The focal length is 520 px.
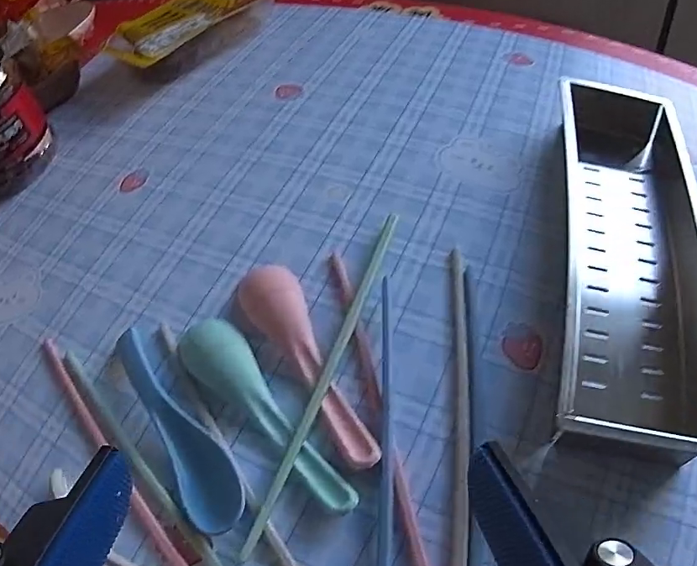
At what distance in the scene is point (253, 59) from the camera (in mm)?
494

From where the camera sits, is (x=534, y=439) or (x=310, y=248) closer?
(x=534, y=439)

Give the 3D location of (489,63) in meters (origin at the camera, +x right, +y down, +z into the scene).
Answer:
(0.139, -0.211, 0.453)

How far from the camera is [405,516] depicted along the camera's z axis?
0.228 m

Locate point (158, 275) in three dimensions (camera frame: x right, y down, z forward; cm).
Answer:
(-12.9, -0.6, 33.5)

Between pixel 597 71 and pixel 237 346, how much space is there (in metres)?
0.427

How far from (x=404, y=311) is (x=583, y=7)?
1.150 metres

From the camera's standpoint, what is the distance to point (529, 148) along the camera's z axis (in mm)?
377

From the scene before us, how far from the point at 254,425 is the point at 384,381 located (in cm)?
7.3

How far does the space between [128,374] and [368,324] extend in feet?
0.465

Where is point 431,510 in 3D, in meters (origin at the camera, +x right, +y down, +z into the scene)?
(0.042, 0.110, 0.232)

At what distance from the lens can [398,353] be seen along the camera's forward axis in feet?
0.934

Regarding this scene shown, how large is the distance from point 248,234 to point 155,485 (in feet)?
0.583

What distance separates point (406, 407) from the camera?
266 millimetres

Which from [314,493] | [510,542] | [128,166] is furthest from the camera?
[128,166]

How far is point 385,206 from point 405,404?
0.144 metres

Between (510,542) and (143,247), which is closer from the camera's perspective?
(510,542)

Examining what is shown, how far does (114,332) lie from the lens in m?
0.311

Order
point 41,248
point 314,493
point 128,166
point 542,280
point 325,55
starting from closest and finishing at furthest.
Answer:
point 314,493, point 542,280, point 41,248, point 128,166, point 325,55

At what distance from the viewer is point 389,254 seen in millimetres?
328

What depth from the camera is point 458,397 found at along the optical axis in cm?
26.3

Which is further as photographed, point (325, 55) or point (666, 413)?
point (325, 55)

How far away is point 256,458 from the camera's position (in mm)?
255
